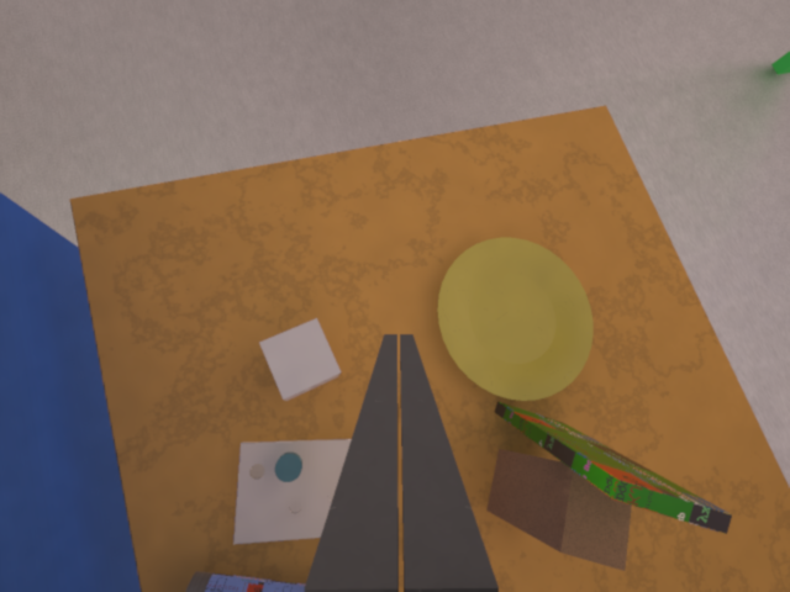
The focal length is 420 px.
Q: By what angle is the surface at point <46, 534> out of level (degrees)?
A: 90
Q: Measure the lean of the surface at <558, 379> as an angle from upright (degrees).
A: 76
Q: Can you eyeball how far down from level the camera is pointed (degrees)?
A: 71
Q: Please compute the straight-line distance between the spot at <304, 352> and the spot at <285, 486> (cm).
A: 14
